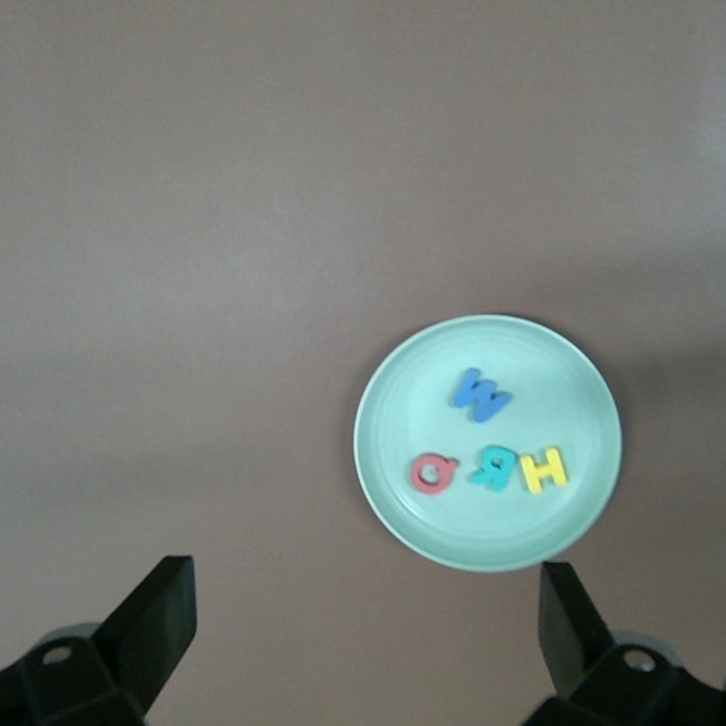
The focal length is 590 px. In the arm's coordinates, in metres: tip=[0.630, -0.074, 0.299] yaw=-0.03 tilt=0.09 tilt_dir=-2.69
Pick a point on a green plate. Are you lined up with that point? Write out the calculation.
Green plate: pixel (401, 403)
Spot straight below the gripper: (423, 399)
Offset right in the picture ≈ -0.017 m
Offset up in the picture ≈ -0.004 m
Picture right, in the arm's axes = (cos(yaw), sin(yaw)) = (cos(-0.03), sin(-0.03)) = (1.000, -0.030)
Picture up, in the arm's axes = (-sin(yaw), cos(yaw)) = (0.030, 1.000)
Move = offset right · picture right + offset up · picture up = -0.017 · (1.000, -0.030) + (-0.004) · (0.030, 1.000) = (-0.017, -0.003) m
New position = tip + move = (0.630, -0.074) + (-0.017, -0.003) = (0.613, -0.077) m
Length of the move = √((-0.017)² + (-0.003)²) = 0.017 m
Lined up (within 0.02 m)? 0.017 < 0.02, so yes
